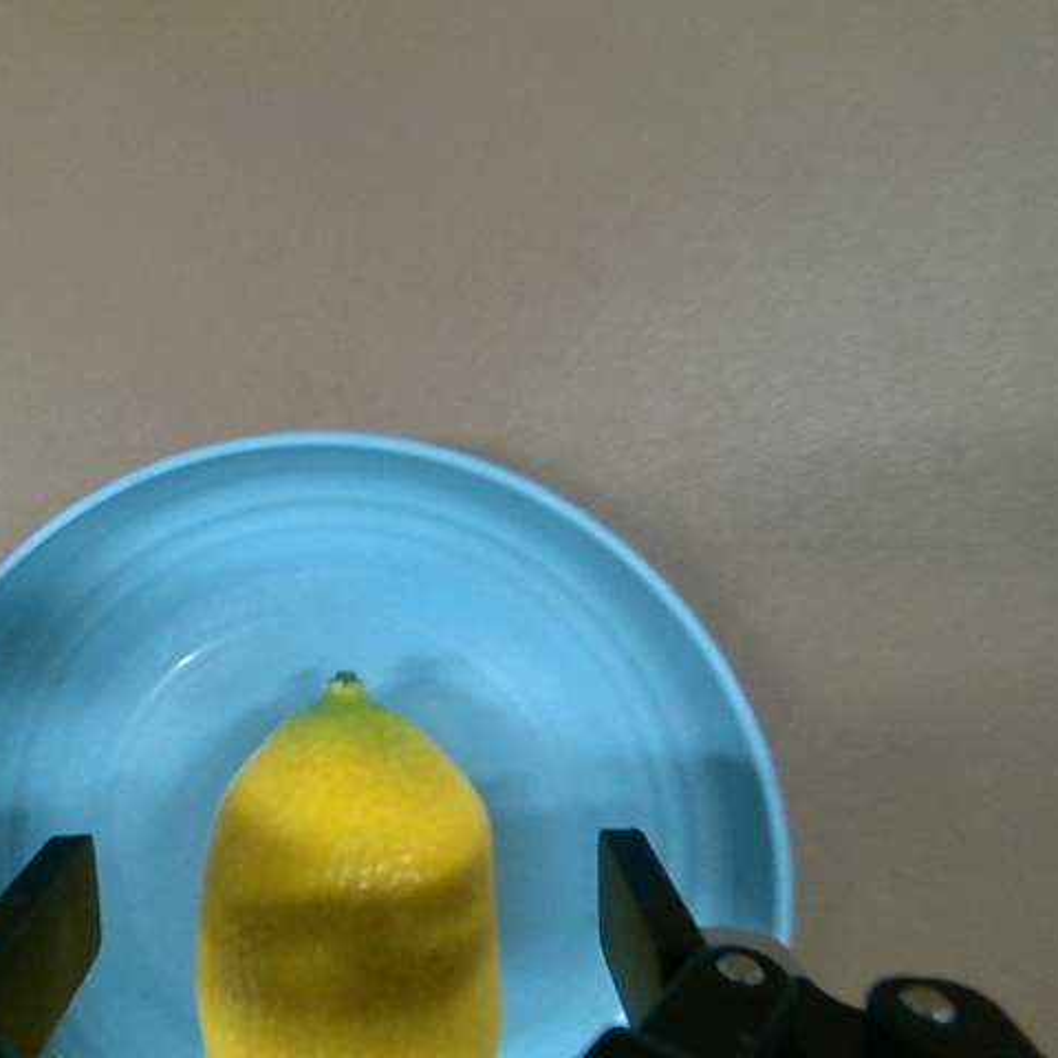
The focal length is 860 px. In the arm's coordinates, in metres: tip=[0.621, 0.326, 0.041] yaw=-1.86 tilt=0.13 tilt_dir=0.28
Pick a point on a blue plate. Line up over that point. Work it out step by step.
Blue plate: at (95, 640)
Going straight down, the gripper lands at: (349, 842)
Gap right in the picture ≈ -0.063 m
Gap up in the picture ≈ 0.036 m
Picture right, in the arm's axes = (cos(yaw), sin(yaw)) = (cos(-1.86), sin(-1.86)) = (-0.285, -0.958)
Picture up, in the arm's axes = (-sin(yaw), cos(yaw)) = (0.958, -0.285)
Move = gap right × picture right + gap up × picture up = -0.063 × (-0.285, -0.958) + 0.036 × (0.958, -0.285) = (0.052, 0.050) m
Goal = tip + move = (0.621, 0.326) + (0.052, 0.050) = (0.673, 0.376) m
Distance to move = √(0.052² + 0.050²) = 0.072 m
Lined up before the move (within 0.02 m)? 0.072 ≥ 0.02, so no
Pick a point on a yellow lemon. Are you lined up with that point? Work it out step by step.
Yellow lemon: at (351, 884)
Going straight down, the gripper lands at: (349, 842)
Gap right in the picture ≈ 0.002 m
Gap up in the picture ≈ -0.002 m
Picture right, in the arm's axes = (cos(yaw), sin(yaw)) = (cos(-1.86), sin(-1.86)) = (-0.285, -0.958)
Picture up, in the arm's axes = (-sin(yaw), cos(yaw)) = (0.958, -0.285)
Move = gap right × picture right + gap up × picture up = 0.002 × (-0.285, -0.958) + (-0.002) × (0.958, -0.285) = (-0.002, -0.001) m
Goal = tip + move = (0.621, 0.326) + (-0.002, -0.001) = (0.619, 0.325) m
Distance to move = √((-0.002)² + (-0.001)²) = 0.002 m
Lined up (within 0.02 m)? 0.002 < 0.02, so yes
